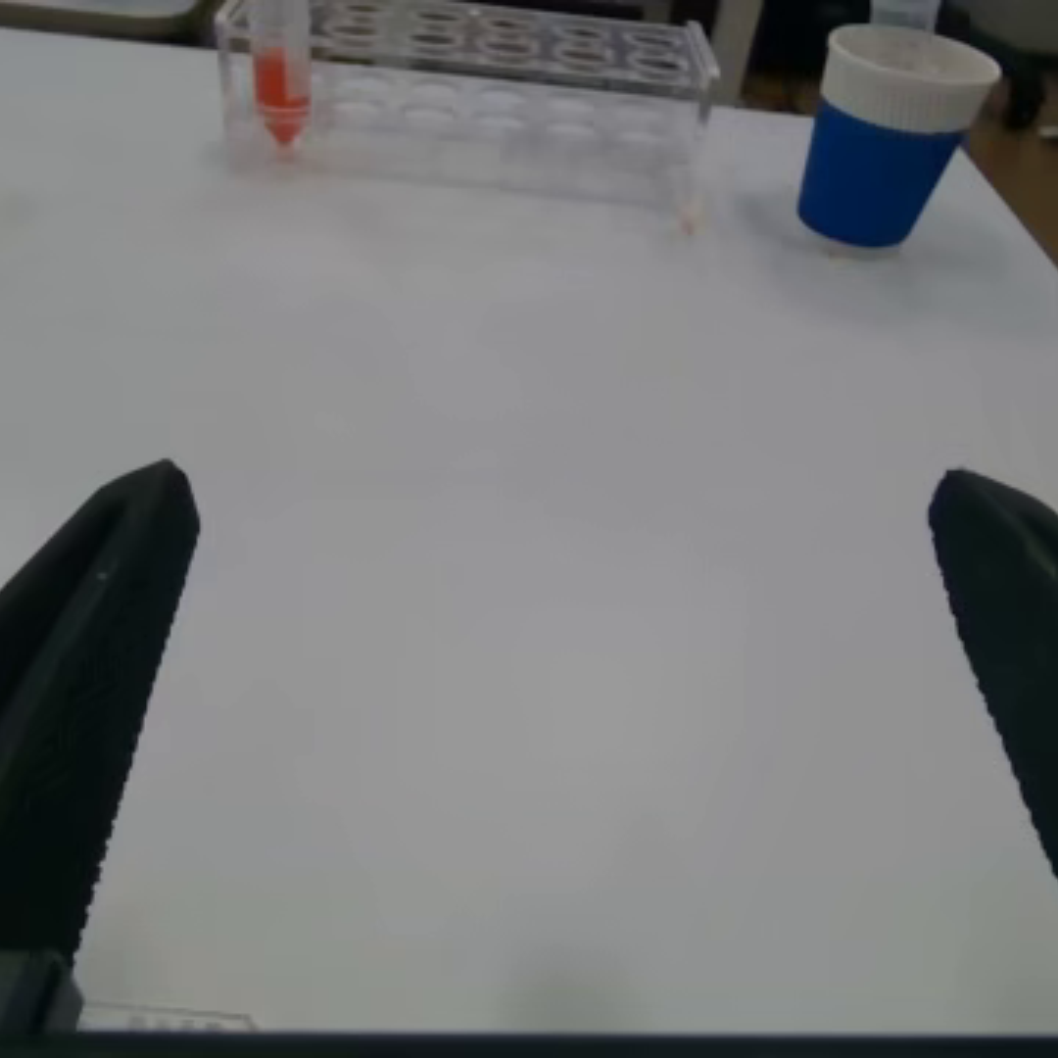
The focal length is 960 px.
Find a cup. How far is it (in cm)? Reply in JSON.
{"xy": [906, 83], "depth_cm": 41.8}
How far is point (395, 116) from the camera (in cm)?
48.0
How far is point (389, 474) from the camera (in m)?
0.338
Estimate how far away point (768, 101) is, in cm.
275.9
